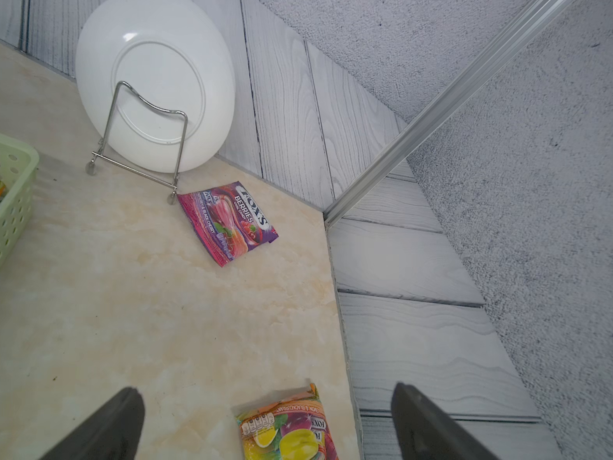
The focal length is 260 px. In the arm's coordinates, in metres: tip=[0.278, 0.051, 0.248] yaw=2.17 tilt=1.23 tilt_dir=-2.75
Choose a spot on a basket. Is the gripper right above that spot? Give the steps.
Basket: at (6, 160)
Spot straight below the gripper: (147, 446)
Offset right in the picture ≈ -0.210 m
Offset up in the picture ≈ 0.202 m
Picture right, in the arm's axes = (cos(yaw), sin(yaw)) = (cos(2.17), sin(2.17)) = (-0.564, 0.826)
Picture up, in the arm's axes = (-sin(yaw), cos(yaw)) = (-0.826, -0.564)
Move = offset right * picture right + offset up * picture up = -0.210 * (-0.564, 0.826) + 0.202 * (-0.826, -0.564) = (-0.048, -0.287) m
New position = tip + move = (0.278, 0.051) + (-0.048, -0.287) = (0.230, -0.236) m
Length of the move = sqrt((-0.048)^2 + (-0.287)^2) = 0.291 m
Lined up (within 0.02 m)? 0.291 >= 0.02, so no
